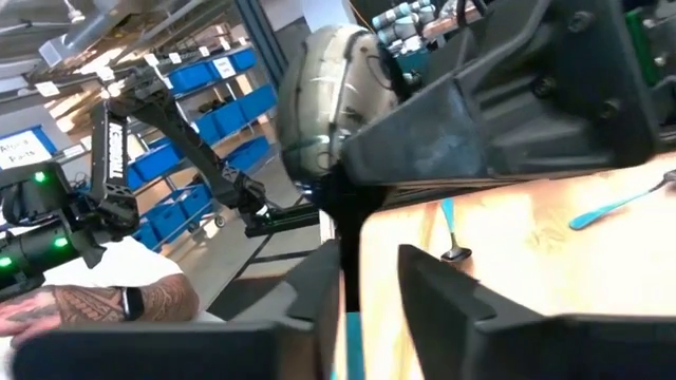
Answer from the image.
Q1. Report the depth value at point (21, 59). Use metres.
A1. Around 3.960 metres

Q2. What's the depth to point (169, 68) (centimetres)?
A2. Around 321.5 centimetres

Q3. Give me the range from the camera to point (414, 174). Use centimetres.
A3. Around 9.5 centimetres

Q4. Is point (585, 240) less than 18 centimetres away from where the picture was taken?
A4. No

